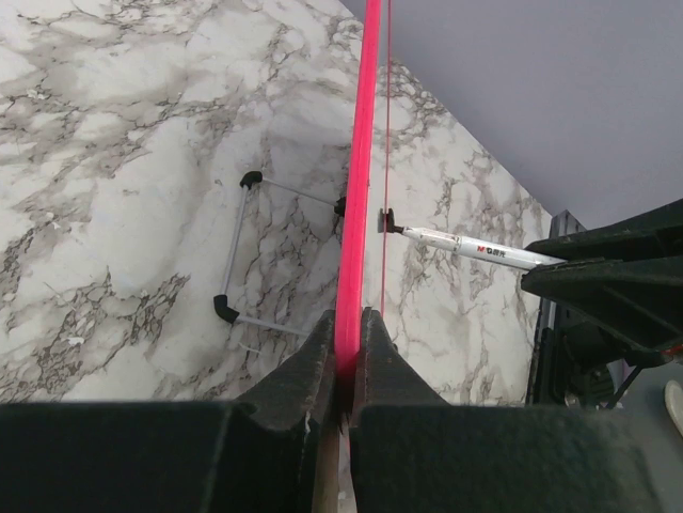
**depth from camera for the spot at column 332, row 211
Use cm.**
Depth: 49.9 cm.

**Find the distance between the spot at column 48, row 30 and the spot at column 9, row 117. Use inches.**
Just about 4.1 in.

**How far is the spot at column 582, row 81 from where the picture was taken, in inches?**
Around 27.2 in.

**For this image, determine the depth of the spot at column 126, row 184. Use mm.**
380 mm or so.

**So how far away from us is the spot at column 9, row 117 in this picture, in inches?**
Roughly 13.9 in from the viewpoint.

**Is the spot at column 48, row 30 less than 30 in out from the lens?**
Yes.

